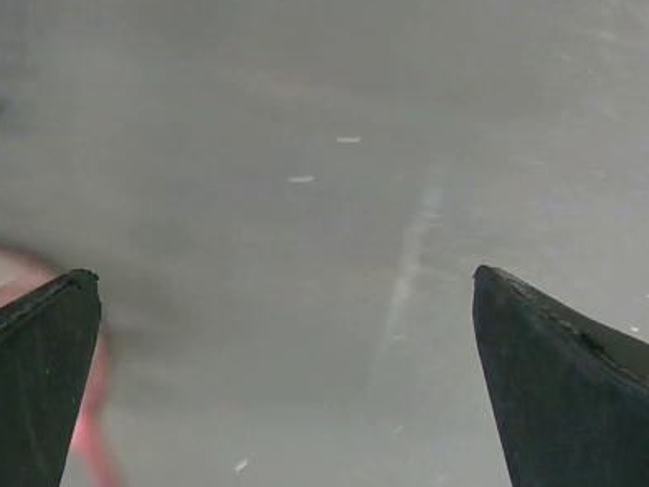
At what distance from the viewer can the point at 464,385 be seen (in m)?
0.240

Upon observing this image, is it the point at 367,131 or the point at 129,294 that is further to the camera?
the point at 129,294

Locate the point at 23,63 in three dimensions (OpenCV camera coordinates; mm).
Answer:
(-106, -63, 216)

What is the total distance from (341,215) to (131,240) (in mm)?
81

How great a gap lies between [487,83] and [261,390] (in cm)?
14.4

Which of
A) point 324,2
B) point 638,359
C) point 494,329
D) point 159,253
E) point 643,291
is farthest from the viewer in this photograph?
point 159,253

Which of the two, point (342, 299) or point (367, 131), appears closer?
point (367, 131)

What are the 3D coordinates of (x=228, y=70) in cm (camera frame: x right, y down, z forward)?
(-3.1, -5.6, 20.5)

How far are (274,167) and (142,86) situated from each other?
53 millimetres

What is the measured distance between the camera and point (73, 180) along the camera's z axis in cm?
23.2

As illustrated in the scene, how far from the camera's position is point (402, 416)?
251mm

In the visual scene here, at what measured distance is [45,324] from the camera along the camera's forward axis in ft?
0.377

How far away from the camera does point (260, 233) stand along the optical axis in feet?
0.750

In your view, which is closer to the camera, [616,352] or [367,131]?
[616,352]

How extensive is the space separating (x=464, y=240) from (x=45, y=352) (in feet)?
0.465

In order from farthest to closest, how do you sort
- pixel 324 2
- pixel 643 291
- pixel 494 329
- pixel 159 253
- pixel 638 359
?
pixel 159 253, pixel 643 291, pixel 324 2, pixel 494 329, pixel 638 359

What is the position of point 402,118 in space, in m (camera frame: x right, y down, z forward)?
(0.024, -0.040, 0.203)

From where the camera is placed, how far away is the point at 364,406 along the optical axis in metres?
0.252

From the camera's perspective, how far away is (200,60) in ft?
0.674

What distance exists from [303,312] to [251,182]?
53mm

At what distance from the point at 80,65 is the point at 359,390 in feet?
0.511

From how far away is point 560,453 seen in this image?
106 mm

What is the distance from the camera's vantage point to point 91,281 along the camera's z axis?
144mm
